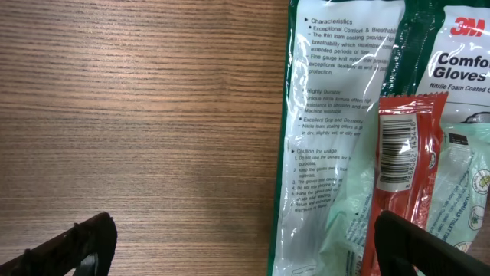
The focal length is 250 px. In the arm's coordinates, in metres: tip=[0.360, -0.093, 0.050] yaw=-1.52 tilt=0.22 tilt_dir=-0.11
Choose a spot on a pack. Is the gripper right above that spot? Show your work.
Pack: at (341, 31)
Going straight down, the gripper lands at: (240, 171)
Offset right in the picture ≈ 0.049 m
Offset up in the picture ≈ 0.079 m
Picture right, in the arm's axes = (cos(yaw), sin(yaw)) = (cos(-1.52), sin(-1.52)) = (0.051, -0.999)
Picture up, in the arm's axes = (-sin(yaw), cos(yaw)) = (0.999, 0.051)
Move = offset right × picture right + offset up × picture up = 0.049 × (0.051, -0.999) + 0.079 × (0.999, 0.051) = (0.081, -0.045) m
Goal = tip + move = (0.360, -0.093) + (0.081, -0.045) = (0.441, -0.138) m
Length of the move = √(0.081² + (-0.045)²) = 0.093 m
Lined up (within 0.02 m)? 0.093 ≥ 0.02, so no
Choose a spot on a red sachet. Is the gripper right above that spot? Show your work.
Red sachet: at (410, 131)
Going straight down, the gripper lands at: (240, 171)
Offset right in the picture ≈ 0.066 m
Offset up in the picture ≈ 0.036 m
Picture right, in the arm's axes = (cos(yaw), sin(yaw)) = (cos(-1.52), sin(-1.52)) = (0.051, -0.999)
Picture up, in the arm's axes = (-sin(yaw), cos(yaw)) = (0.999, 0.051)
Move = offset right × picture right + offset up × picture up = 0.066 × (0.051, -0.999) + 0.036 × (0.999, 0.051) = (0.039, -0.064) m
Goal = tip + move = (0.360, -0.093) + (0.039, -0.064) = (0.399, -0.157) m
Length of the move = √(0.039² + (-0.064)²) = 0.075 m
Lined up (within 0.02 m)? 0.075 ≥ 0.02, so no
